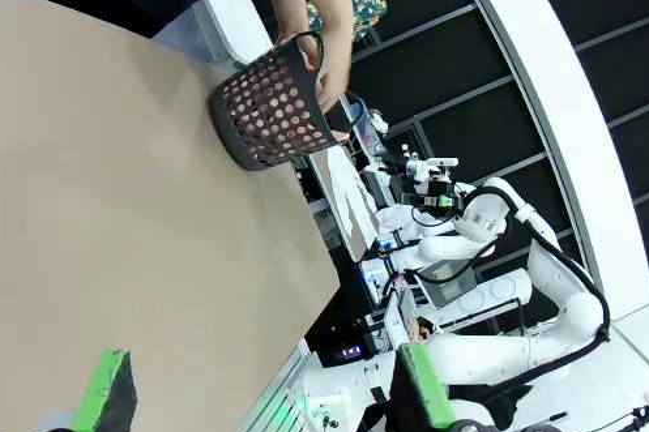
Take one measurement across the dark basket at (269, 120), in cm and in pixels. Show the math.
Physical size ≈ 20.1 cm
Edges: (259, 58), (292, 157)
Apparent size = √((292 - 259)² + (157 - 58)²) = 104 px
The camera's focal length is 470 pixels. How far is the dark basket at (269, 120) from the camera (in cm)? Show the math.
Depth = focal length · physical size / apparent size = 470 · 20.1 / 104 = 90.8 cm
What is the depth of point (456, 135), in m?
4.764
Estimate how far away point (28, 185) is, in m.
0.401
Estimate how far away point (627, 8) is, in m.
3.465
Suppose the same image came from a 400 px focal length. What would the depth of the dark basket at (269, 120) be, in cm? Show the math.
Depth = focal length · physical size / apparent size = 400 · 20.1 / 104 = 77.3 cm
